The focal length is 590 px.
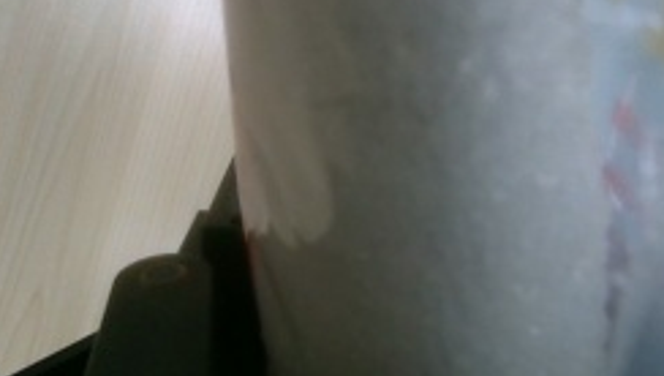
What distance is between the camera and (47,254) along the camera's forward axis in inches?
10.37

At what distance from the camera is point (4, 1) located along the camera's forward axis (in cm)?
19.2

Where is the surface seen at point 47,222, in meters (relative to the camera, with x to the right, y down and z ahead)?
(-0.121, 0.014, 0.255)

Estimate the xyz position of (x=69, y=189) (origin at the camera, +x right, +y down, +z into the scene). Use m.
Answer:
(-0.115, 0.000, 0.261)

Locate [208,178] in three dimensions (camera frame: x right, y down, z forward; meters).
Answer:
(-0.081, -0.007, 0.392)

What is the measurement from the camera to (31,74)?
215 millimetres

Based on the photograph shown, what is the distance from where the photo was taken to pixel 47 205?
251 millimetres

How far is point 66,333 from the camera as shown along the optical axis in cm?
30.1

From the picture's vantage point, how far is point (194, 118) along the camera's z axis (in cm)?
34.7

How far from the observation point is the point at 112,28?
0.248 meters

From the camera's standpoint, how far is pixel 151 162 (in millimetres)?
319

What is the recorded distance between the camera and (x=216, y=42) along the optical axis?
13.25 inches
